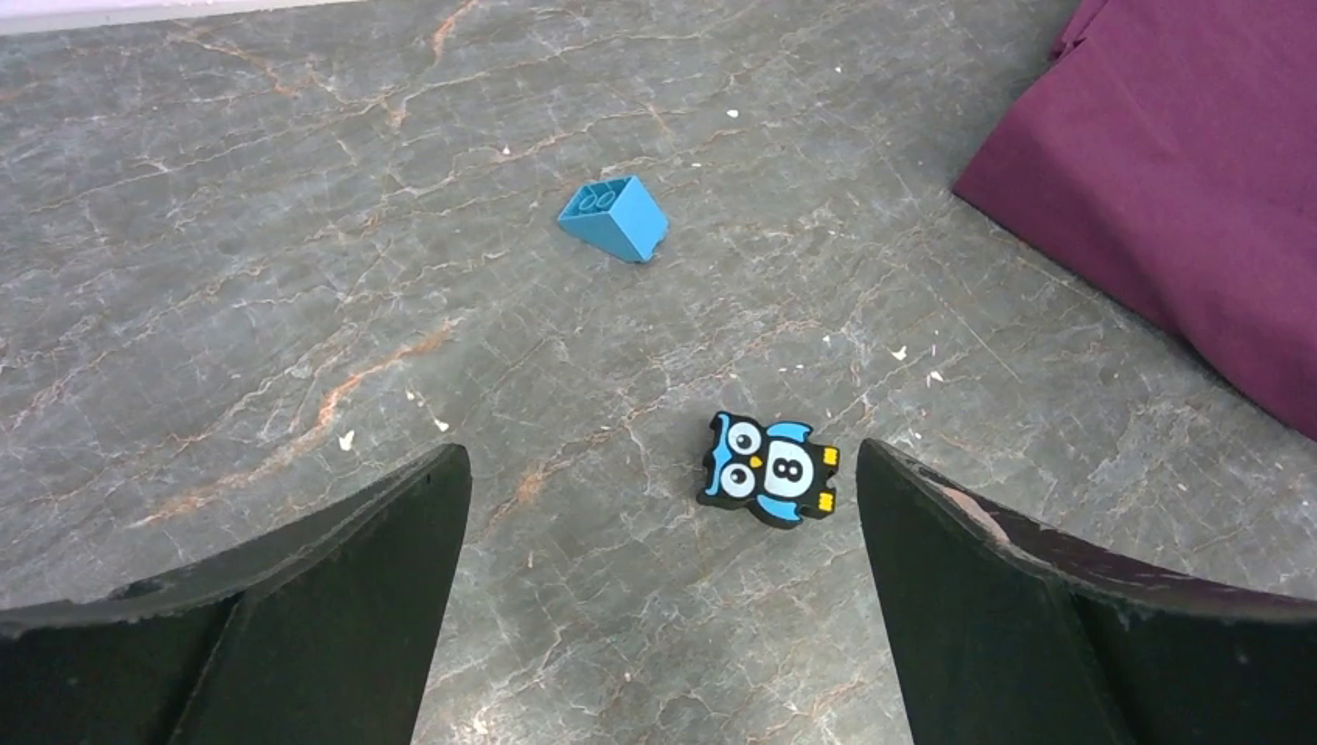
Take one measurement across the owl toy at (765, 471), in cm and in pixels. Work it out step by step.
Actual size ≈ 6.4 cm
Edges: (703, 461), (826, 481)
Apparent size = √((826 − 703)² + (481 − 461)²) = 125 px
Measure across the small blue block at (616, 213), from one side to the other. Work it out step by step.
Actual size ≈ 4.5 cm
Edges: (601, 247), (634, 177)
Apparent size = √((634 − 601)² + (247 − 177)²) = 77 px
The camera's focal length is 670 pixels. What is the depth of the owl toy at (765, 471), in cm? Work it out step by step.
Depth = focal length × actual size / apparent size = 670 × 6.4 / 125 = 34.3 cm
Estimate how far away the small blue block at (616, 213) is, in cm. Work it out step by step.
Depth = focal length × actual size / apparent size = 670 × 4.5 / 77 = 39.2 cm
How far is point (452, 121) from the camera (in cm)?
43.2
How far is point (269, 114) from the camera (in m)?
0.416
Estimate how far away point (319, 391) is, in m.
0.351
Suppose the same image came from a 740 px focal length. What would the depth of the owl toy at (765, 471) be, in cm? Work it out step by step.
Depth = focal length × actual size / apparent size = 740 × 6.4 / 125 = 37.9 cm
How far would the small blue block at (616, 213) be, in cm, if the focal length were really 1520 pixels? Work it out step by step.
Depth = focal length × actual size / apparent size = 1520 × 4.5 / 77 = 88.8 cm
